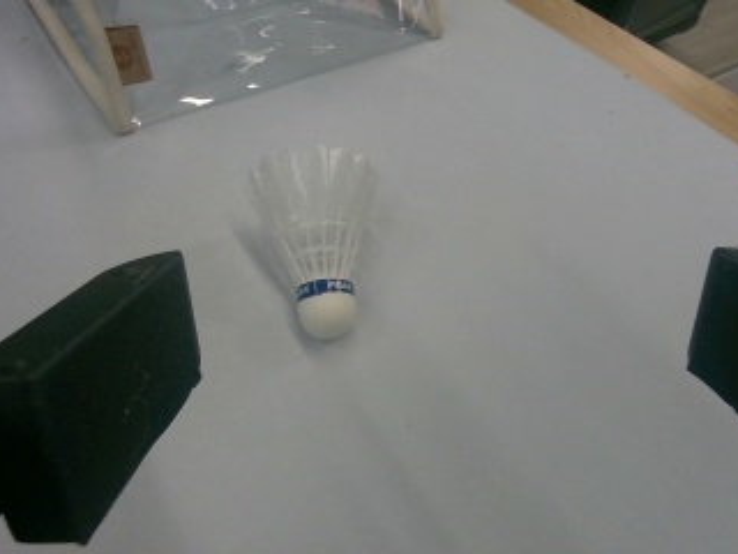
1. Quick one: depth of the white shuttlecock at pixel (x=314, y=236)? Use mm. Leave out the unit.
223
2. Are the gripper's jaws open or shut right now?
The jaws are open, with a wide gap between them.
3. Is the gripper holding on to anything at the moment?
No, its dark jaws are apart and nothing is held between them.
4. please estimate depth for the point at (x=134, y=167)
Use mm. Leave out the unit.
297
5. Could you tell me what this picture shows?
A white shuttlecock with a blue band lies on a pale surface between two dark gripper jaws, with a clear, shiny item with pale edges behind it.
